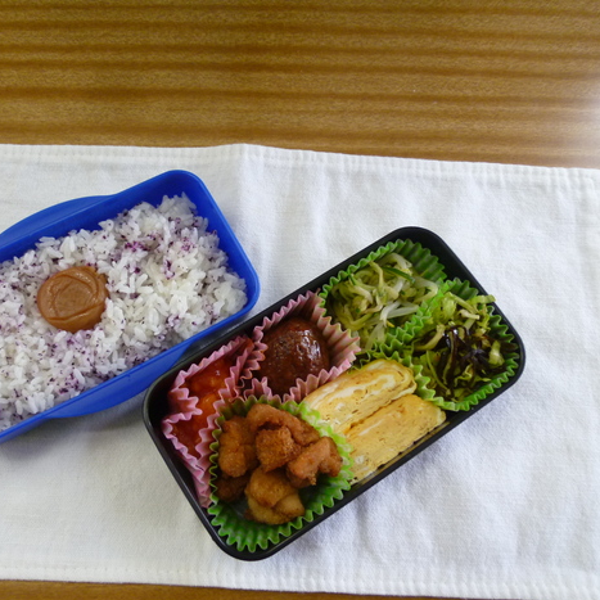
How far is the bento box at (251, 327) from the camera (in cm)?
31.6
